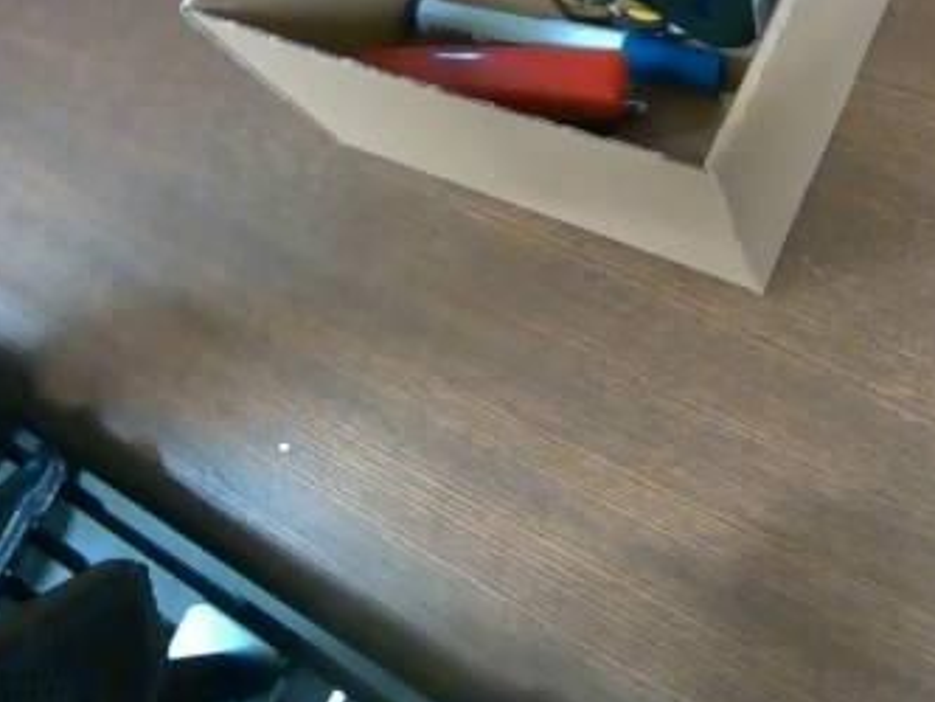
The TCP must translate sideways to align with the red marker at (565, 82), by 0.5 in to the left.
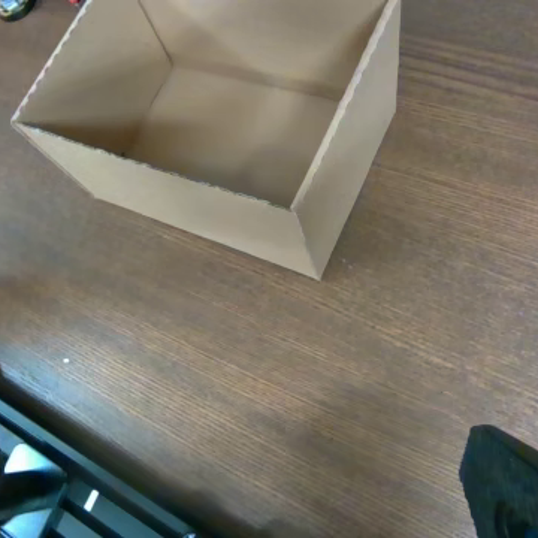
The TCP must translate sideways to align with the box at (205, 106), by 1.0 in to the left.
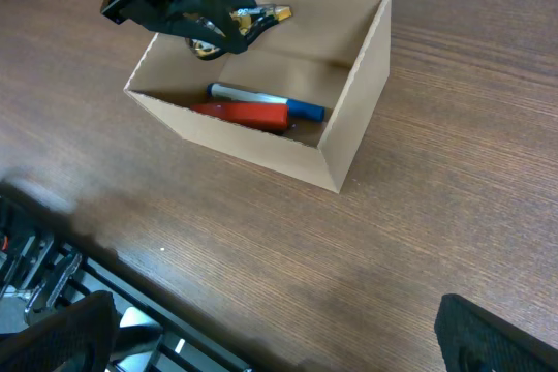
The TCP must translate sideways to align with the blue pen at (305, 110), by 1.0 in to the right.
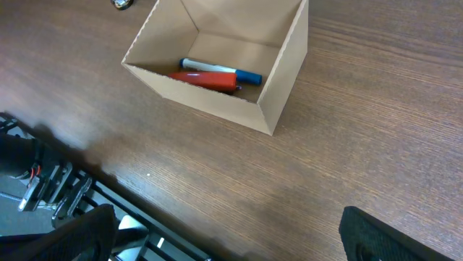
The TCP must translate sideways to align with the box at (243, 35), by 0.8 in to the right.
